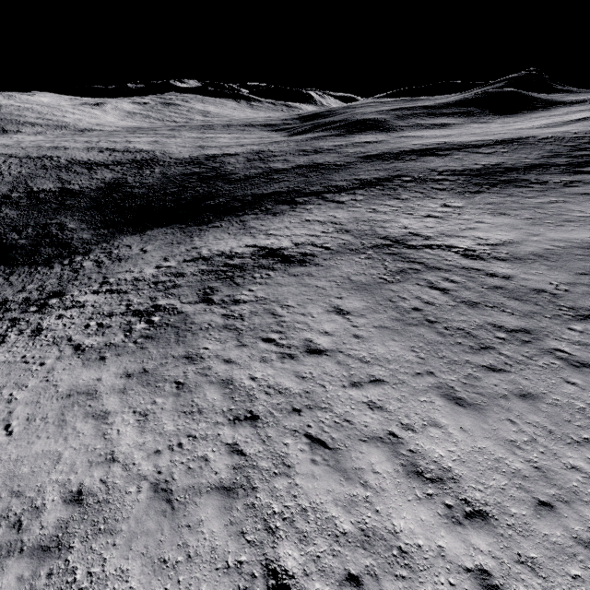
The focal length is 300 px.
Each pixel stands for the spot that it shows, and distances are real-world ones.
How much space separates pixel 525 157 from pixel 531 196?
48.0 feet

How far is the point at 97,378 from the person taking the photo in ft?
40.9

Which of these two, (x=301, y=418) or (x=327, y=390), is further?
(x=327, y=390)

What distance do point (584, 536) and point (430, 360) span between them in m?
5.19

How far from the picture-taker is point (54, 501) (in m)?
7.63

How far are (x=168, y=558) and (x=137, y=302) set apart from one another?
16.5 m

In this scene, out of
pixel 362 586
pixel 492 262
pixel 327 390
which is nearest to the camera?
pixel 362 586

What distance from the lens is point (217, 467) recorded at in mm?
7750

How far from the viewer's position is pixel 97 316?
19.0 m

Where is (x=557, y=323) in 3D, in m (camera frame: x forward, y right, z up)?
(10.82, 9.62, -1.03)

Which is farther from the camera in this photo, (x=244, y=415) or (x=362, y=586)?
(x=244, y=415)

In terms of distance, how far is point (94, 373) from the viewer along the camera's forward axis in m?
12.8

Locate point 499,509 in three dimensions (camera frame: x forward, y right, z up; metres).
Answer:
(6.00, 4.15, -4.36)

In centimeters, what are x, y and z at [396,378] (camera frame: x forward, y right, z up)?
(962, 332, -272)

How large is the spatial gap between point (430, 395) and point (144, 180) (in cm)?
6595

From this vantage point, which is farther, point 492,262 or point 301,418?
point 492,262

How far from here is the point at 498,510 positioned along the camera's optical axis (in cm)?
599

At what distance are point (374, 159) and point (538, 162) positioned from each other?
21.9m

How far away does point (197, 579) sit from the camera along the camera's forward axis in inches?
223

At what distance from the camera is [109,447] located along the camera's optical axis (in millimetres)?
8938

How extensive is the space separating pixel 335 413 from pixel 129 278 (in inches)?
902

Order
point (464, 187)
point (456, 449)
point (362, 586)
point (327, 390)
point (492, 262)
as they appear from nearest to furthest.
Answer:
1. point (362, 586)
2. point (456, 449)
3. point (327, 390)
4. point (492, 262)
5. point (464, 187)

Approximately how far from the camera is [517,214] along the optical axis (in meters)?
21.6
